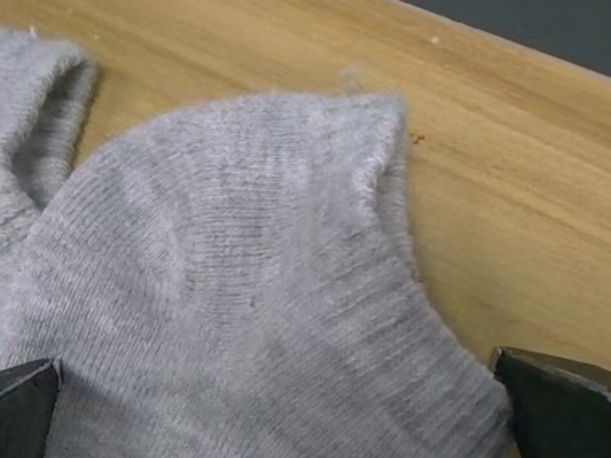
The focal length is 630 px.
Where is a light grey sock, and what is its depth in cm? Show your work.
Position in the image: (278, 439)
Edge pixels: (61, 394), (503, 399)
Size in pixels = √((503 - 61)² + (399 - 394)²) = 442 px
Actual size ≈ 7.0 cm
Depth = focal length × actual size / size in pixels = 630 × 7.0 / 442 = 10.0 cm
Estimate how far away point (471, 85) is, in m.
0.117
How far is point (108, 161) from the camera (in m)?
0.112
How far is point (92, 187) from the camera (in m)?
0.110
